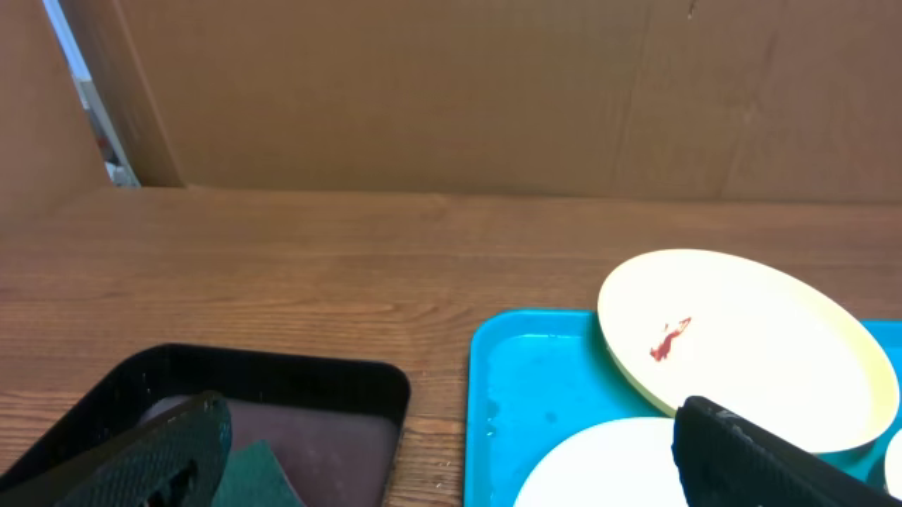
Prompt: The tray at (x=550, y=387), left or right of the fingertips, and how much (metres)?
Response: 0.069 m to the right, approximately.

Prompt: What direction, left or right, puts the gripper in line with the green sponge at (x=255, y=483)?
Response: Confirmed: left.

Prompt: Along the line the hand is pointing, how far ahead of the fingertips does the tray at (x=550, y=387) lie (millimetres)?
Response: The tray at (x=550, y=387): 174 mm.

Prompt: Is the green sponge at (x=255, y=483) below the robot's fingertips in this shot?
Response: Yes.

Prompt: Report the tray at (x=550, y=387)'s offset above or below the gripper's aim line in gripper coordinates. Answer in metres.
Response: It's 0.151 m down in the gripper's frame.

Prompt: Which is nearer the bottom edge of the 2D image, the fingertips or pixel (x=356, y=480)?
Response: Pixel (x=356, y=480) is closer to the bottom edge than the fingertips.

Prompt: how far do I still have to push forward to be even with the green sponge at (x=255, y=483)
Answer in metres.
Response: Roughly 0.084 m ahead of the tips.

